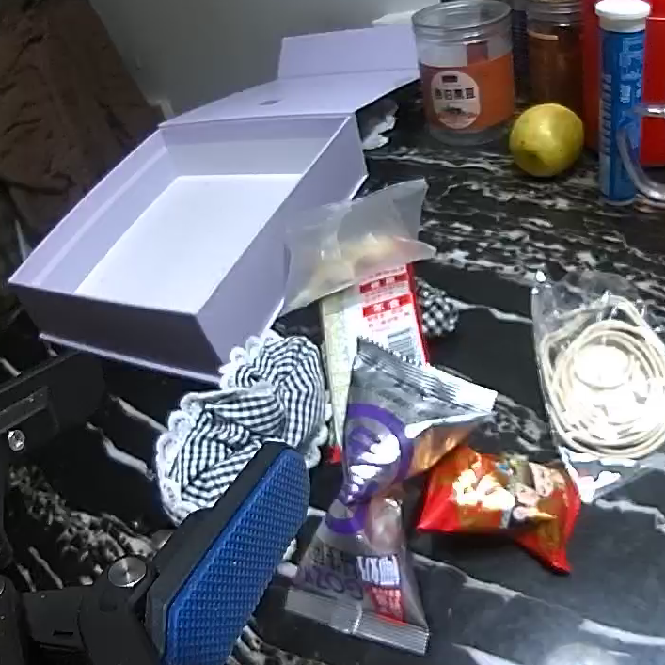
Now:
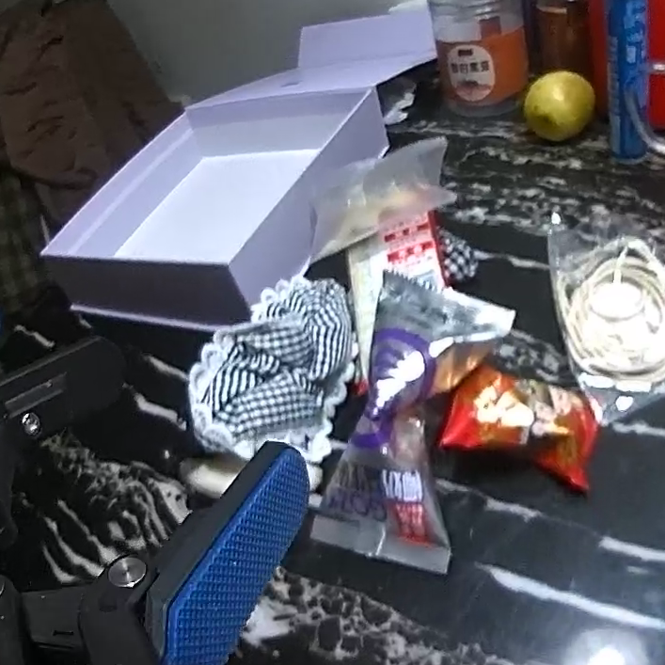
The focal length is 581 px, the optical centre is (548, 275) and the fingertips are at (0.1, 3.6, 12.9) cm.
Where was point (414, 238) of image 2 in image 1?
[391, 290]
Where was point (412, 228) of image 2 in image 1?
[389, 278]
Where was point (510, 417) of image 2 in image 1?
[490, 501]
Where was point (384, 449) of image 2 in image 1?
[359, 535]
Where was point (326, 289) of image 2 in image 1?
[298, 347]
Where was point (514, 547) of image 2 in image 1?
[494, 629]
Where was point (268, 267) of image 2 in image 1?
[239, 312]
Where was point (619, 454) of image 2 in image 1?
[602, 533]
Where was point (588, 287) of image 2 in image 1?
[573, 351]
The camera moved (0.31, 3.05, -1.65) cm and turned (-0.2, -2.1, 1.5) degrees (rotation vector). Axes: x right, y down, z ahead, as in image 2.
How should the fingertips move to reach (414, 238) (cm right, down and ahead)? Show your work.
In image 1: (391, 290)
Lens distortion: small
With the camera's turn undone = (391, 290) rotated by (0.2, 2.1, -1.5) degrees = (414, 292)
Disparity in y = 292 - 238 = 54 px
Pixels from centre = 292 - 275 = 17 px
Depth = (focal length · move down - pixels from centre · move ahead) / disparity = (581 · 3.05 - 17 · (-1.65)) / 54 = (1772.05 - (-28.05)) / 54 = 1800.1 / 54 = 33.3 cm
Right of the camera ≈ -7.9 cm
Down from the camera ≈ -2.2 cm
Offset = (right, down, depth) - fingertips = (-7.9, -2.2, 33.3) - (0.1, 3.6, 12.9) = (-8.0, -5.8, 20.4) cm
Between the fingers? no
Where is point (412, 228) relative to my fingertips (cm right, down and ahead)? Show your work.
In image 1: (389, 278)
Lens distortion: small
With the camera's turn undone = (389, 278) rotated by (0.2, 2.1, -1.5) degrees = (412, 280)
Disparity in y = 280 - 228 = 52 px
Pixels from centre = 280 - 275 = 5 px
Depth = (focal length · move down - pixels from centre · move ahead) / disparity = (581 · 3.05 - 5 · (-1.65)) / 52 = (1772.05 - (-8.25)) / 52 = 1780.3 / 52 = 34.2 cm
Right of the camera ≈ -8.2 cm
Down from the camera ≈ -2.9 cm
Offset = (right, down, depth) - fingertips = (-8.2, -2.9, 34.2) - (0.1, 3.6, 12.9) = (-8.3, -6.5, 21.3) cm
Between the fingers? no
